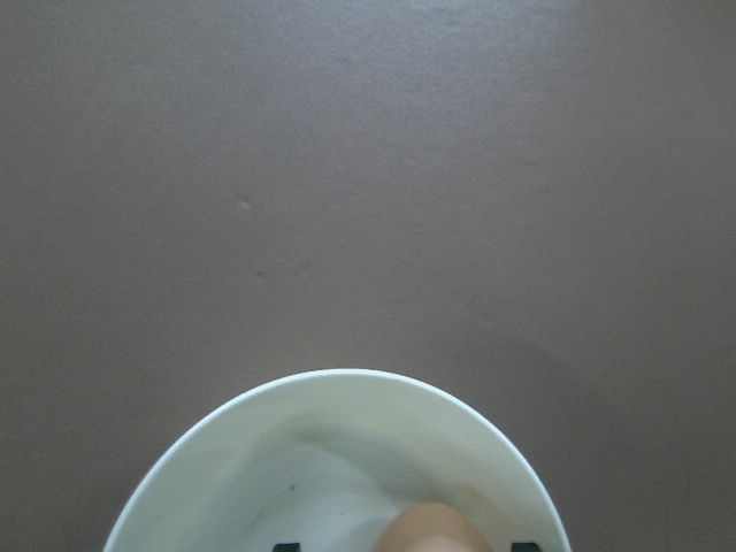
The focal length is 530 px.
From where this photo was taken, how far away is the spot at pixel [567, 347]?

210 millimetres

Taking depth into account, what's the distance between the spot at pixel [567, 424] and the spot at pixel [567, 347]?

29 millimetres

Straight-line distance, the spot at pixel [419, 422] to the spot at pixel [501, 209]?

101 millimetres

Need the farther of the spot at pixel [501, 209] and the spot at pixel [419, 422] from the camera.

The spot at pixel [501, 209]

